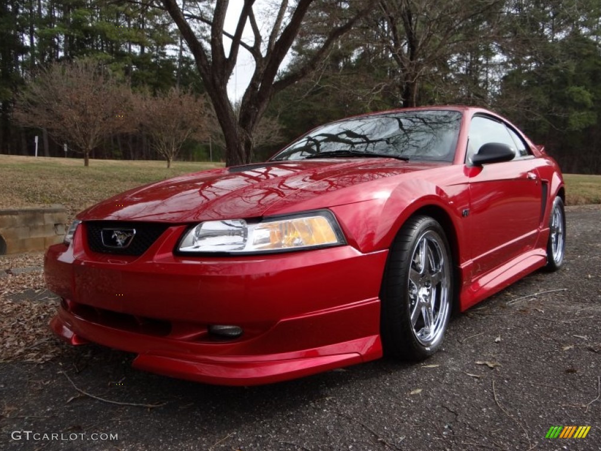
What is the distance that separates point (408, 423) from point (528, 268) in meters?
2.13

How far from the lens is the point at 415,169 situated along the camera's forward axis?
2.30 m

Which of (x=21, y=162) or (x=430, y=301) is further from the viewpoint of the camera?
(x=21, y=162)

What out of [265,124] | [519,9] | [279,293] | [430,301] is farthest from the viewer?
[265,124]

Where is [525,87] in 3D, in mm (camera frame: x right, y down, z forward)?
(13693, -8404, 25961)

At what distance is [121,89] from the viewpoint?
25438 mm

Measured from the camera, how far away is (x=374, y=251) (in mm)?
1833

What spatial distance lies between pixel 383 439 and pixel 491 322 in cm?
146

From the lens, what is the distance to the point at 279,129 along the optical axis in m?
38.9

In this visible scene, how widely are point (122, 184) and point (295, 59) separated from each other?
1048cm

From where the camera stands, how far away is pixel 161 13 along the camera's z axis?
12314 mm

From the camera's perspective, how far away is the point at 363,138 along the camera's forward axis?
10.1 feet

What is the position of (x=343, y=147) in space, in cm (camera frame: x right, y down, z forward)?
(31, -56, 305)

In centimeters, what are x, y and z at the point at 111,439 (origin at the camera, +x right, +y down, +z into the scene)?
(-68, 77, 154)

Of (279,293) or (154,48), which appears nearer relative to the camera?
(279,293)

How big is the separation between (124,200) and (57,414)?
39.8 inches

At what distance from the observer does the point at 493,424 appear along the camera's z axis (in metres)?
1.60

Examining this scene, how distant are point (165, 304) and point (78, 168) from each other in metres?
17.5

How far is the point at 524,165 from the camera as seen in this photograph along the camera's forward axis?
3351mm

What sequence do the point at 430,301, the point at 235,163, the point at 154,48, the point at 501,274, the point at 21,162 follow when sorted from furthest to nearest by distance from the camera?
the point at 154,48 > the point at 21,162 > the point at 235,163 > the point at 501,274 > the point at 430,301

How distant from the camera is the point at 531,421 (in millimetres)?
1612

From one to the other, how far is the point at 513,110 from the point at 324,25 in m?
6.77

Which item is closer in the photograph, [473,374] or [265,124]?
[473,374]
